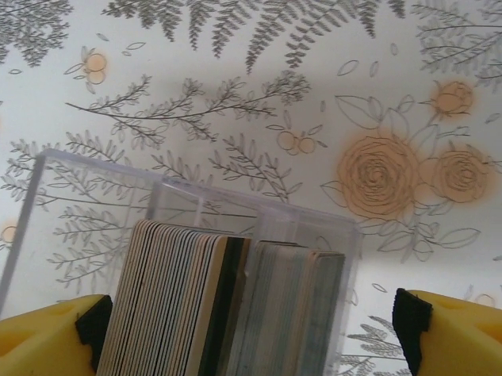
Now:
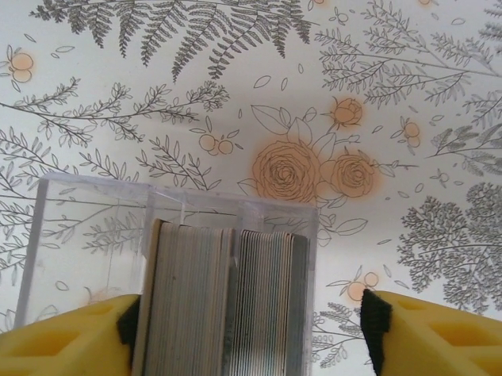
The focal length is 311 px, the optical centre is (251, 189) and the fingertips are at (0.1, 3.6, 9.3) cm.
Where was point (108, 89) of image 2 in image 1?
[179, 85]
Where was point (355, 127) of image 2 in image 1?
[463, 116]
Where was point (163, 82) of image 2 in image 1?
[237, 75]
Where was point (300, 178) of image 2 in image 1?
[394, 179]
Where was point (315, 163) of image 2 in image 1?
[412, 162]
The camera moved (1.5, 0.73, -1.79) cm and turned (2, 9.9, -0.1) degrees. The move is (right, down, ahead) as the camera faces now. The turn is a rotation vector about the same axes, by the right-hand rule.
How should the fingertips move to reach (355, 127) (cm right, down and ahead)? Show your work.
In image 1: (463, 116)
Lens distortion: small
With the camera's turn undone = (463, 116) rotated by (-2, -9.9, 0.1) degrees = (391, 134)
Parallax in x = 391 - 355 = 36 px
Pixels from centre = 391 - 251 = 140 px
Depth = (focal length · move right - pixels from centre · move ahead) / parallax = (311 · 1.5 - 140 · (-1.79)) / 36 = (466.5 - (-250.6)) / 36 = 717.1 / 36 = 19.9 cm
Right of the camera = (x - centre x) · depth / focal length = (355 - 251) · 19.9 / 311 = 6.7 cm
Down from the camera = (y - centre y) · depth / focal length = (127 - 189) · 19.9 / 311 = -4.0 cm
From the fingertips = (right, down, depth) - fingertips = (6.7, -4.0, 19.9) - (0.1, 3.6, 9.3) = (6.6, -7.6, 10.6) cm
Between the fingers? no
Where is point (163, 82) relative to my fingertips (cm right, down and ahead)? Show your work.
In image 1: (237, 75)
Lens distortion: small
With the camera's turn undone = (237, 75) rotated by (-2, -9.9, 0.1) degrees = (183, 85)
Parallax in x = 183 - 163 = 20 px
Pixels from centre = 183 - 251 = -68 px
Depth = (focal length · move right - pixels from centre · move ahead) / parallax = (311 · 1.5 - (-68) · (-1.79)) / 20 = (466.5 - 121.72) / 20 = 344.78 / 20 = 17.2 cm
Right of the camera = (x - centre x) · depth / focal length = (163 - 251) · 17.2 / 311 = -4.9 cm
Down from the camera = (y - centre y) · depth / focal length = (82 - 189) · 17.2 / 311 = -5.9 cm
From the fingertips = (right, down, depth) - fingertips = (-4.9, -5.9, 17.2) - (0.1, 3.6, 9.3) = (-5.0, -9.5, 7.9) cm
Between the fingers? no
